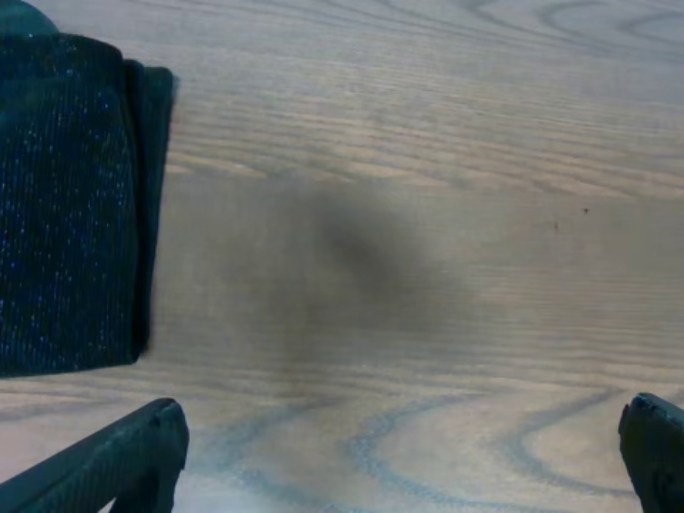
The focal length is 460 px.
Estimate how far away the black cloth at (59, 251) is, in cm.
30.5
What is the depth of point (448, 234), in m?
0.397
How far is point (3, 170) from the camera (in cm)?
28.3
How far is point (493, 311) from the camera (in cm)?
37.4
